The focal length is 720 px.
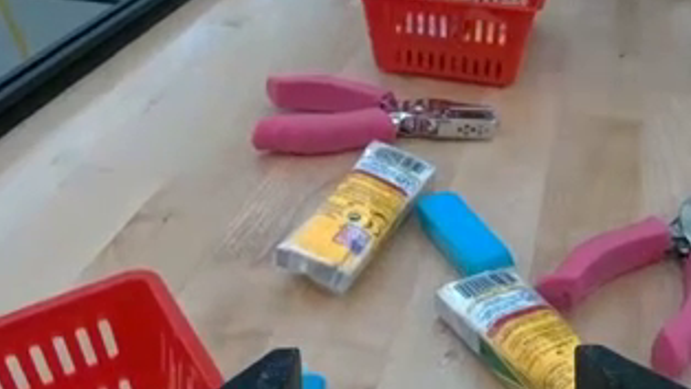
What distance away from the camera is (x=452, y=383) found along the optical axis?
25.6 centimetres

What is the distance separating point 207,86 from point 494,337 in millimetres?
272

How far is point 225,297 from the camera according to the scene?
0.29 m

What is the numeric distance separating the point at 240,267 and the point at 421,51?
7.85 inches

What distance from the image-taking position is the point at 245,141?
0.40 metres

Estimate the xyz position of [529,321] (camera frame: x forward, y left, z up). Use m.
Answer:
(0.250, -0.066, -0.046)

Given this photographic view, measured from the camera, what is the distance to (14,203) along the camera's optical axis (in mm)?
354

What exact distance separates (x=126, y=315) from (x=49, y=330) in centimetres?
2.3

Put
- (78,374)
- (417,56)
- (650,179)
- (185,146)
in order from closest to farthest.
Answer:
(78,374), (650,179), (185,146), (417,56)

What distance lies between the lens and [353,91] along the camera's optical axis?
406 millimetres

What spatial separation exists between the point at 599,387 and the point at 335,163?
0.29 meters

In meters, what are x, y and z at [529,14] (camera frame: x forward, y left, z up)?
(0.409, -0.105, 0.102)

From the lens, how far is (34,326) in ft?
0.69

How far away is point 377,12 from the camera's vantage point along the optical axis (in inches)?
17.10

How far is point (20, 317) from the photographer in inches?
8.17

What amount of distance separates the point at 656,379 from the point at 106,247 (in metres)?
0.28

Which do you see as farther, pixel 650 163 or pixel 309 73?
pixel 309 73

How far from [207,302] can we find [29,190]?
13.1 cm

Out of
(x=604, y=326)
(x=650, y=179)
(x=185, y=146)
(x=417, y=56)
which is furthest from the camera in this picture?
(x=417, y=56)

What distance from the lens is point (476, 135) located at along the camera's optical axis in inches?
15.46

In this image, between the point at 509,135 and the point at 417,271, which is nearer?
the point at 417,271

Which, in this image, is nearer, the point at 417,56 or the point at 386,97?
the point at 386,97

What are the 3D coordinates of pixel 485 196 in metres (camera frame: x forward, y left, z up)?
(0.351, -0.069, -0.001)
